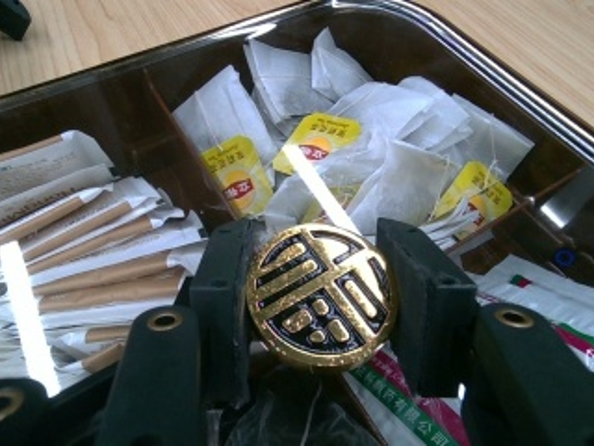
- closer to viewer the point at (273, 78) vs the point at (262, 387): the point at (262, 387)
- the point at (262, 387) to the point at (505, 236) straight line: 134 millimeters
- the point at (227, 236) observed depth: 92 millimeters
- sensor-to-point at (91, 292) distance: 123 millimeters
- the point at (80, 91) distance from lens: 152 millimeters
